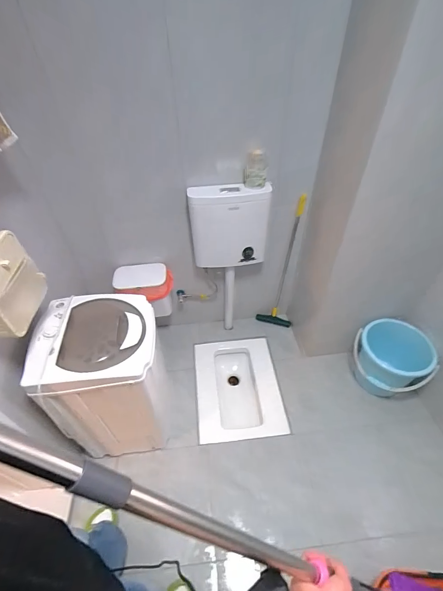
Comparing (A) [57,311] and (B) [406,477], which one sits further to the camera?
(B) [406,477]

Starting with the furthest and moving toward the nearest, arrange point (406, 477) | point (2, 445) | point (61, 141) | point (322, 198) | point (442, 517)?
point (322, 198)
point (61, 141)
point (406, 477)
point (442, 517)
point (2, 445)

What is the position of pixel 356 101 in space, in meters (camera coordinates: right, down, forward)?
(0.468, -0.672, 1.015)

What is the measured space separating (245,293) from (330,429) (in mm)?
775

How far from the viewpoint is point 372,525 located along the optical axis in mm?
1031

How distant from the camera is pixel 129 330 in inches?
38.84

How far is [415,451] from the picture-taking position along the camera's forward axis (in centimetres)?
115.0

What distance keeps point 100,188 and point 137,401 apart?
3.439ft

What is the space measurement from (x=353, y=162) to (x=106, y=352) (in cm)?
119.7

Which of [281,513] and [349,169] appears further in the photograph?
[349,169]

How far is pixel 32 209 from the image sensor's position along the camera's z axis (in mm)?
1469

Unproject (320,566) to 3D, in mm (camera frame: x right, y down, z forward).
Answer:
(154, 425, 458)

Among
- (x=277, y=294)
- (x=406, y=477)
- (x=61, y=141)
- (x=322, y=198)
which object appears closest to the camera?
(x=406, y=477)

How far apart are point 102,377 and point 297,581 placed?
650mm

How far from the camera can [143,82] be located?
0.813 metres

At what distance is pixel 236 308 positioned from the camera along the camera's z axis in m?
1.736

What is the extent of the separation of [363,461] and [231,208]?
1166 mm

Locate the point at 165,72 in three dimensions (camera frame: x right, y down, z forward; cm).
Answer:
(-13.7, -54.7, 71.8)

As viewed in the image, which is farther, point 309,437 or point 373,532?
point 309,437

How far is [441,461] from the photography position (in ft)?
3.574

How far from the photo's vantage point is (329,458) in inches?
48.50

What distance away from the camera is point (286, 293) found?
1.714 meters

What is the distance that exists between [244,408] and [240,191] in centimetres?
109.3
